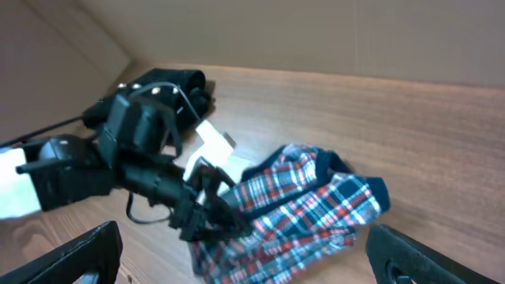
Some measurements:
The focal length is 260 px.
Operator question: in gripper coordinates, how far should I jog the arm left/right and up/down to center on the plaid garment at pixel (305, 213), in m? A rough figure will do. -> 0.07 meters right, 0.15 meters down
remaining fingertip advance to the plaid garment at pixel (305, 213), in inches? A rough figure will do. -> ~8 inches
